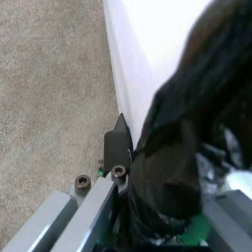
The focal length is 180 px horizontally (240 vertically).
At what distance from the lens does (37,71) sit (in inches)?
10.76

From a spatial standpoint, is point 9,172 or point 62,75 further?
point 62,75

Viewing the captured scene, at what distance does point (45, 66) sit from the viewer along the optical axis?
0.282 m

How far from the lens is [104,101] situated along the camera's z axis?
0.352m

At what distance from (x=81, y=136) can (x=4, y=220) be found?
0.156 metres

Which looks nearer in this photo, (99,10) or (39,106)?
(39,106)

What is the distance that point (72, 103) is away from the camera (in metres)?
0.315

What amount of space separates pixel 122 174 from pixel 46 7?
0.894 ft

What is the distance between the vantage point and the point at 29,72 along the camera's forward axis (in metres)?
0.265

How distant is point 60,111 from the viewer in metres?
0.303

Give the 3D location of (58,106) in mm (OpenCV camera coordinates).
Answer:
(-115, -25, 300)

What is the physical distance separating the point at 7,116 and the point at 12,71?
50 millimetres

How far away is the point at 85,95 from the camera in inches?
13.00

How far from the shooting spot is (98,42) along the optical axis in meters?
0.340

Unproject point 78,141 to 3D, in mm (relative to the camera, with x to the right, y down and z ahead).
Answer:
(-88, 22, 325)

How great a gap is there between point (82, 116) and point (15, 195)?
14.5 cm

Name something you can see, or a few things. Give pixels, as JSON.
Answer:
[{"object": "black bag", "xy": [171, 172]}]

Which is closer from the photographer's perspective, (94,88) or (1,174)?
(1,174)
